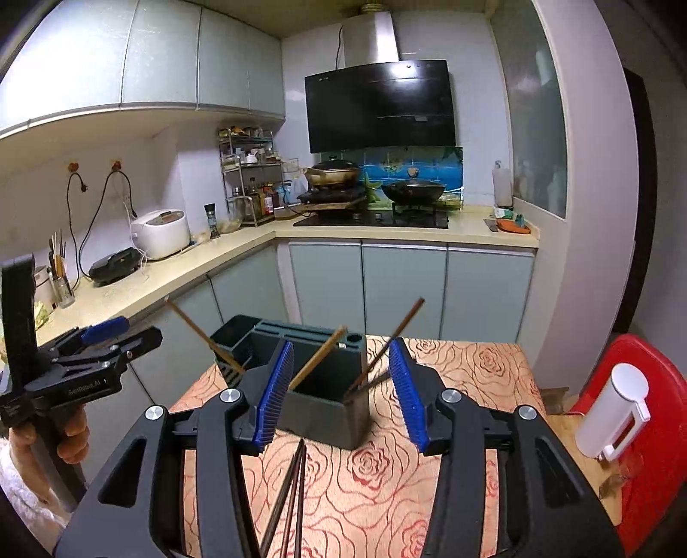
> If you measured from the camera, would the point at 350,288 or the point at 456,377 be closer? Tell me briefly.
the point at 456,377
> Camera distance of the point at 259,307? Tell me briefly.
1203mm or so.
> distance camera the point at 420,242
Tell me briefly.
Roughly 1029mm from the viewpoint.
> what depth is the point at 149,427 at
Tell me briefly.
I'd estimate 55mm.
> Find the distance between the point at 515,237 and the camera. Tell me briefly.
The point at 515,237 sits about 879mm away.
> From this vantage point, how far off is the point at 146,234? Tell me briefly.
907mm.
